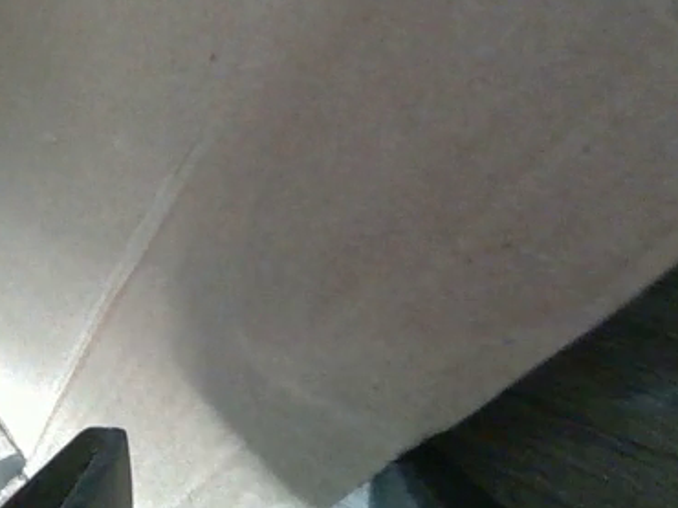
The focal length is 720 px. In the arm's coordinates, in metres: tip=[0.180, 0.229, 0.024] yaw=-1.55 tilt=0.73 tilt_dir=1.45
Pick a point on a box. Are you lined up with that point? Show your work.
Box: at (237, 114)
Where the gripper would land, going straight down: (300, 433)
Error right in the picture ≈ -0.011 m
Error up in the picture ≈ 0.044 m
Picture right, in the arm's axes = (cos(yaw), sin(yaw)) = (cos(-1.55), sin(-1.55)) = (0.021, -1.000)
Picture up, in the arm's axes = (-sin(yaw), cos(yaw)) = (1.000, 0.021)
Move = error right × picture right + error up × picture up = -0.011 × (0.021, -1.000) + 0.044 × (1.000, 0.021) = (0.044, 0.012) m
Goal = tip + move = (0.180, 0.229) + (0.044, 0.012) = (0.224, 0.241) m
Length of the move = √(0.044² + 0.012²) = 0.046 m
Lined up (within 0.02 m)? 0.046 ≥ 0.02, so no
